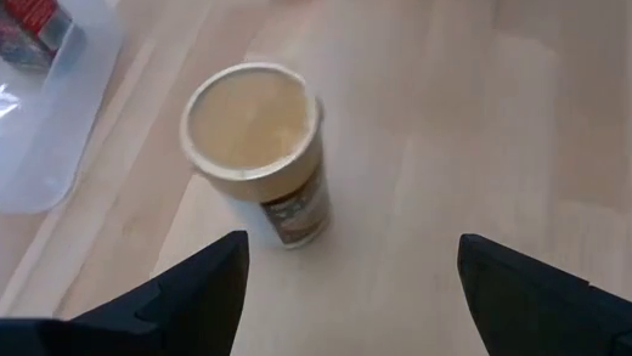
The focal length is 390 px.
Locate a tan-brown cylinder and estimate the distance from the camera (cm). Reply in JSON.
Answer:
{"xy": [259, 157], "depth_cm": 15.8}

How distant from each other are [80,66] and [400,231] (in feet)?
0.962

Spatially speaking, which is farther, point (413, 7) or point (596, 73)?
point (413, 7)

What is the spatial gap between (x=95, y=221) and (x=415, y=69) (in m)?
0.257

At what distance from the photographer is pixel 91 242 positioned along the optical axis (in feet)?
0.863

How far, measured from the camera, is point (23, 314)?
0.246 meters

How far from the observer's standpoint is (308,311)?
0.234m

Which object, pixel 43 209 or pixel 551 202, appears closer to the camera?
pixel 551 202

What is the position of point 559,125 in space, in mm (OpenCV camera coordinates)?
(167, -36, 272)

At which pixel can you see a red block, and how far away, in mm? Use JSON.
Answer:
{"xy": [7, 4], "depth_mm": 272}

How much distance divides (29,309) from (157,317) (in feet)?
0.836

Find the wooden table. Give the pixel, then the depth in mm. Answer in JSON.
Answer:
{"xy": [500, 120], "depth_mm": 277}

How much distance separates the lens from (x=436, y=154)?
0.886 feet

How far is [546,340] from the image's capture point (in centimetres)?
7.1

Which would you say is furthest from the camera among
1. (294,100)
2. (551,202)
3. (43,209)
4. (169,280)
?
(43,209)

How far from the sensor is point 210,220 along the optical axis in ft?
0.863

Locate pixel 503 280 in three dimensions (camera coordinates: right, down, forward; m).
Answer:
(0.040, 0.022, 0.084)

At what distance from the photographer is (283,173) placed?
0.157m

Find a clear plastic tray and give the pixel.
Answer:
(1, 143)

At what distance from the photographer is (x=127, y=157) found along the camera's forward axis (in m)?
0.289

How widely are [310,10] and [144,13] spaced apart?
151 millimetres
